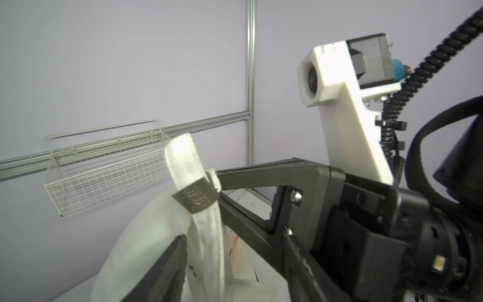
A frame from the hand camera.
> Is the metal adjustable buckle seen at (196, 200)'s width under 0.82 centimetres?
no
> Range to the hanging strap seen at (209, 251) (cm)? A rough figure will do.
9 centimetres
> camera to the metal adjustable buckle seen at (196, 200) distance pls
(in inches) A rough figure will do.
4 inches
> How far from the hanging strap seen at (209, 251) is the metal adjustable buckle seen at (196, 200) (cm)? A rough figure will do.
3 centimetres
